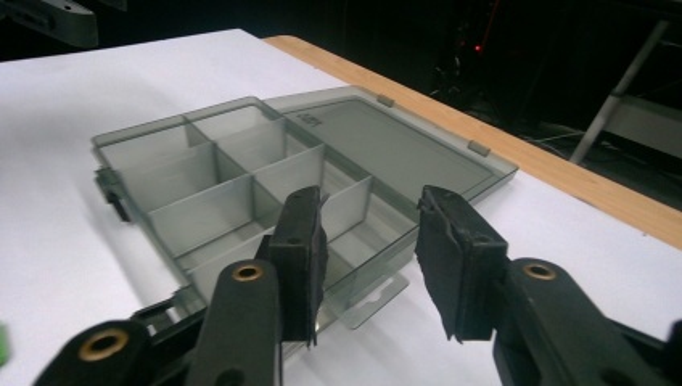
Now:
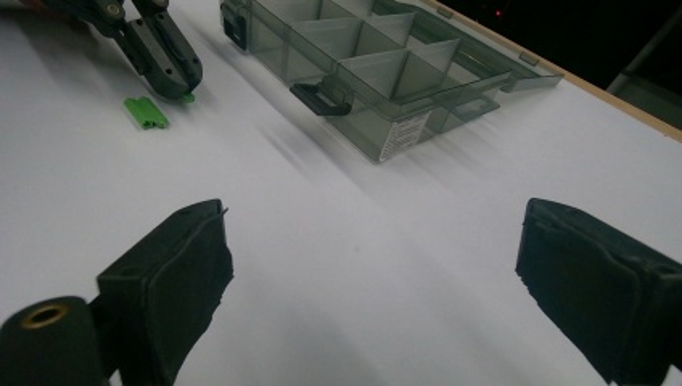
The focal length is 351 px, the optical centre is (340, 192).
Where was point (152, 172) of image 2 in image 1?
out of view
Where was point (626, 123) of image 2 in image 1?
[595, 222]
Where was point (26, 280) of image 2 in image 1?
out of view
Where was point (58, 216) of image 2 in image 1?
out of view
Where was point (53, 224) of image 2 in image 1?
out of view
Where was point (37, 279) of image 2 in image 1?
out of view
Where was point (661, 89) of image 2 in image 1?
[656, 105]
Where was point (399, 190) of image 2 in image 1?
out of view
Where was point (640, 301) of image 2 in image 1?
on the gripper
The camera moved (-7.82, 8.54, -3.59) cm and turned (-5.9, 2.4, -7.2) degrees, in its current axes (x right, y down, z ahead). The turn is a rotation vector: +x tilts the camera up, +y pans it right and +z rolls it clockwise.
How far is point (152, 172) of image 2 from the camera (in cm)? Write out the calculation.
In image 1: out of view, so can't triangulate
Depth ≈ 17.1 cm
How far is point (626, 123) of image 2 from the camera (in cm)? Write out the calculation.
In image 1: (595, 222)
Lens distortion: small
With the camera's turn undone = (595, 222) rotated by (5.9, -2.4, 7.2) degrees = (568, 215)
Parallax in y = 215 - 123 = 92 px
Pixels from centre = 215 - 192 = 23 px
Depth = (focal length × move down - pixels from centre × move ahead) / parallax = (351 × 8.54 - 23 × (-3.59)) / 92 = (2997.54 - (-82.57)) / 92 = 3080.11 / 92 = 33.5 cm
